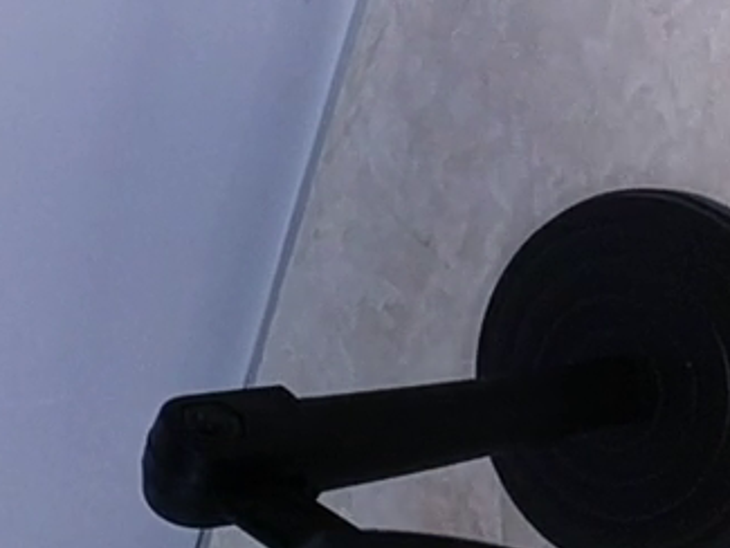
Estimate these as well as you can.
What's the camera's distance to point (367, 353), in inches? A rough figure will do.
14 inches
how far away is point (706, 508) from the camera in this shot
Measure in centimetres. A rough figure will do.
19 centimetres
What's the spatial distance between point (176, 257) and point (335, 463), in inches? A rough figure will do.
12 inches
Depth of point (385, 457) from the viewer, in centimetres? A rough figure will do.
14 centimetres
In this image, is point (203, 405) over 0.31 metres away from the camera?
no
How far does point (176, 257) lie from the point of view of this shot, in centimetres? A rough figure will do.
43 centimetres
